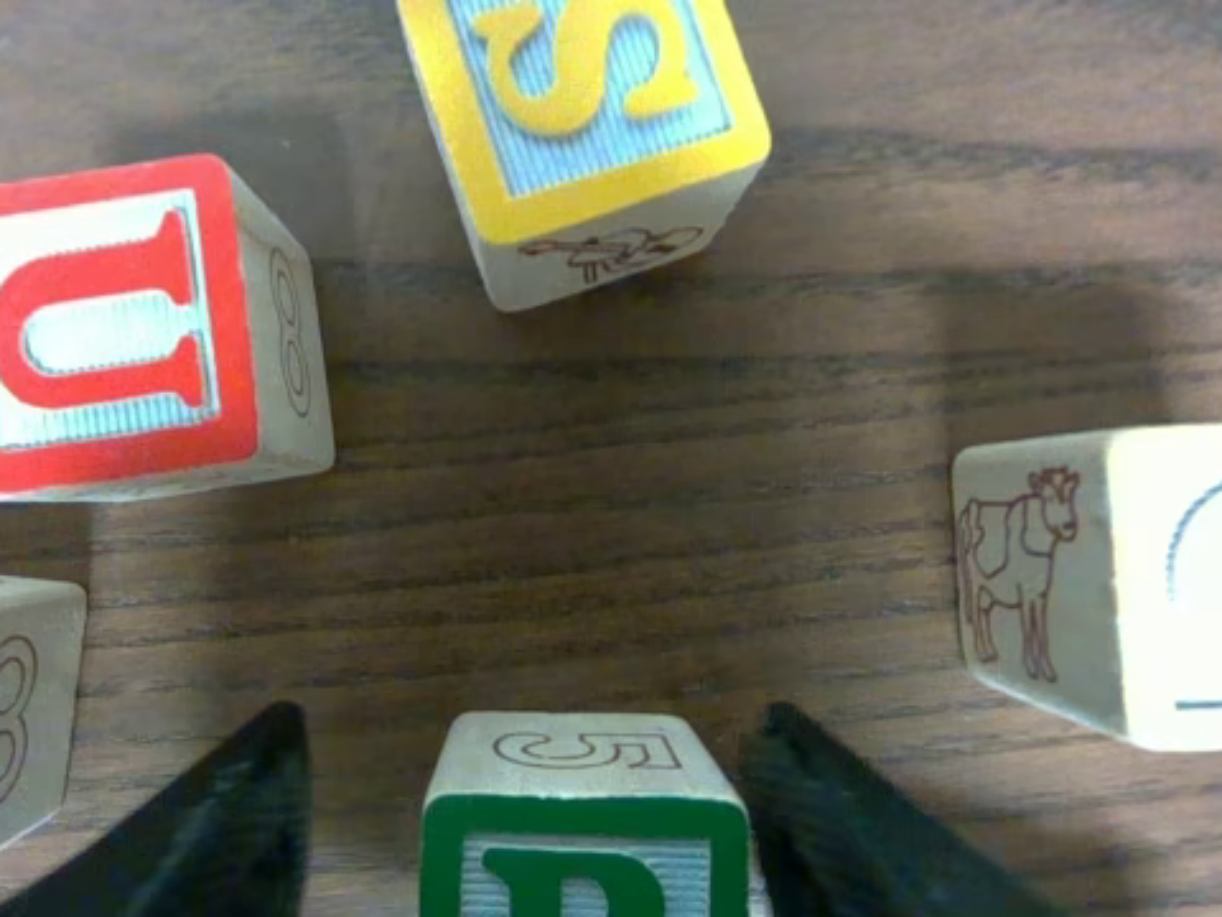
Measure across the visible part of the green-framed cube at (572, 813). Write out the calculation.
Physical span: about 2.9 cm
Edges: (423, 813), (747, 813)
Span in pixels = 747 - 423 = 324 px
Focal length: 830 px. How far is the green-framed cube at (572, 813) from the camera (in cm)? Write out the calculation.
Distance from the camera = focal length * physical span / span in pixels = 830 * 2.9 / 324 = 7.4 cm
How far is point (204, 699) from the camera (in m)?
0.11
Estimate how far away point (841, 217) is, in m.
0.11
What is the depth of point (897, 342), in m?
0.11
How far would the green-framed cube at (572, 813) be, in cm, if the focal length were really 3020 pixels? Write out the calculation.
Distance from the camera = focal length * physical span / span in pixels = 3020 * 2.9 / 324 = 27.0 cm
